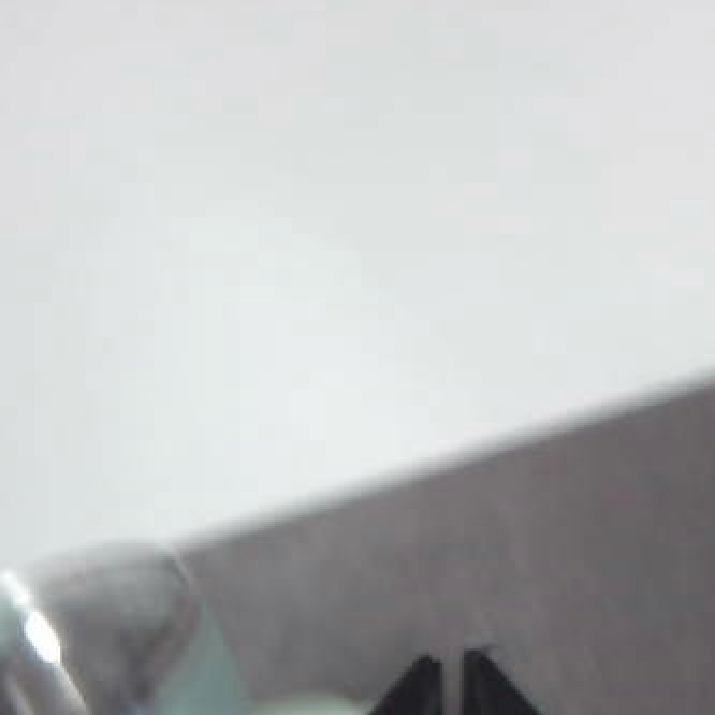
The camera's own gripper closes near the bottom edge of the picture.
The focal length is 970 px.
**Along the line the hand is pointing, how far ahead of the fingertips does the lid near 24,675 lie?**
174 mm.

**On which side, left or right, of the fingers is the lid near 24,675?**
Left.

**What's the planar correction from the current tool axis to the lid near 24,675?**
142 mm left; 115 mm down.

